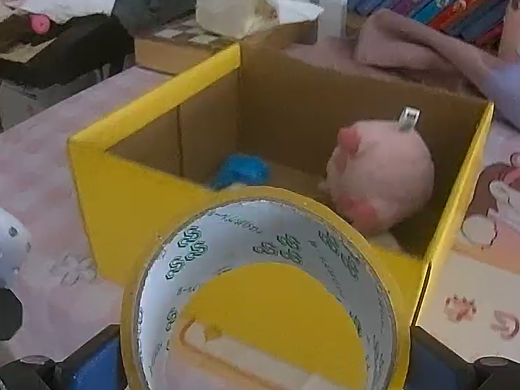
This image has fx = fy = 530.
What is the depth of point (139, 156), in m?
0.389
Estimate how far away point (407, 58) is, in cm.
64.3
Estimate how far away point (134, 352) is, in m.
0.116
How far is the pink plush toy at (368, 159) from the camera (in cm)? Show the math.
Actual size ≈ 8.0 cm
Edges: (347, 126), (406, 217)
Size in the image = sqrt((406 - 347)^2 + (217 - 126)^2) = 108 px
Depth = focal length * actual size / size in the image = 530 * 8.0 / 108 = 39.3 cm
